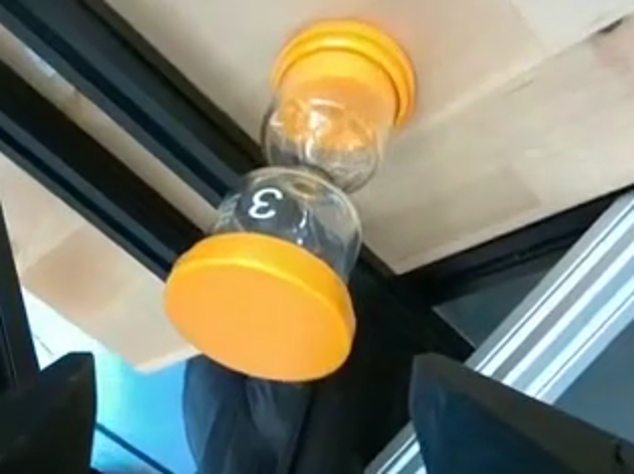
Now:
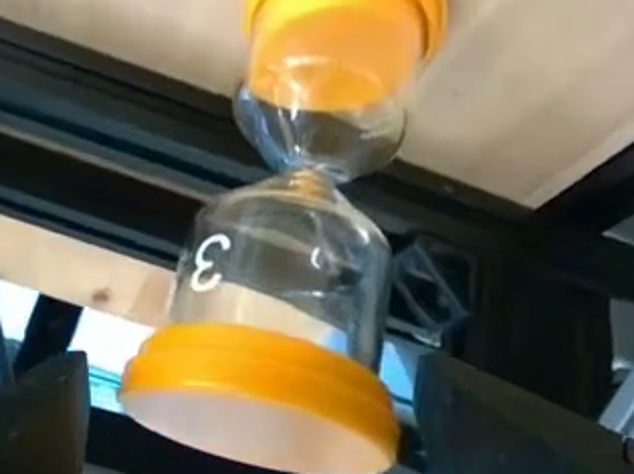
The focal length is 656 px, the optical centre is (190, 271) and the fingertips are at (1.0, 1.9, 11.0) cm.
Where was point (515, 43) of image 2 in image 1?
[435, 152]
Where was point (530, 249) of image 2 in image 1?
[387, 301]
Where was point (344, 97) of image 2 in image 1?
[346, 135]
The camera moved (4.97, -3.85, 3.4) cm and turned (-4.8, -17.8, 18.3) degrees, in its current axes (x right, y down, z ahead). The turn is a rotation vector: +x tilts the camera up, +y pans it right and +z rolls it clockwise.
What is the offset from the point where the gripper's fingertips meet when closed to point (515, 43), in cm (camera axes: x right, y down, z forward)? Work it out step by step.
Same point in image 1: (435, 152)
Lens distortion: small
With the camera's turn undone = (435, 152) rotated by (4.8, 17.8, -18.3) degrees = (639, -56)
Parallax in x = 639 - 515 = 124 px
Pixels from centre = 639 - 190 = 449 px
Depth = (focal length * move right - pixels from centre * move ahead) / parallax = (656 * 4.97 - 449 * 3.4) / 124 = (3260.32 - 1526.6) / 124 = 1733.72 / 124 = 14.0 cm
Right of the camera = (x - centre x) * depth / focal length = (515 - 190) * 14.0 / 656 = 6.9 cm
Down from the camera = (y - centre y) * depth / focal length = (43 - 271) * 14.0 / 656 = -4.9 cm
From the fingertips = (right, down, depth) - fingertips = (6.9, -4.9, 14.0) - (1.0, 1.9, 11.0) = (5.9, -6.8, 3.0) cm
If I closed now, would that point be between the fingertips? no
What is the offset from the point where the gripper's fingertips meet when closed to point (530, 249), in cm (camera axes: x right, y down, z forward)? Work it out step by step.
Same point in image 1: (387, 301)
Lens distortion: small
With the camera's turn undone = (387, 301) rotated by (4.8, 17.8, -18.3) degrees = (629, 137)
Parallax in y = 137 - 249 = -112 px
Pixels from centre = 137 - 271 = -134 px
Depth = (focal length * move down - pixels from centre * move ahead) / parallax = (656 * (-3.85) - (-134) * 3.4) / (-112) = (-2525.6 - (-455.6)) / (-112) = -2070 / (-112) = 18.5 cm
Right of the camera = (x - centre x) * depth / focal length = (530 - 190) * 18.5 / 656 = 9.6 cm
Down from the camera = (y - centre y) * depth / focal length = (249 - 271) * 18.5 / 656 = -0.6 cm
From the fingertips = (right, down, depth) - fingertips = (9.6, -0.6, 18.5) - (1.0, 1.9, 11.0) = (8.6, -2.5, 7.5) cm
If I closed now, would that point be between the fingertips? no
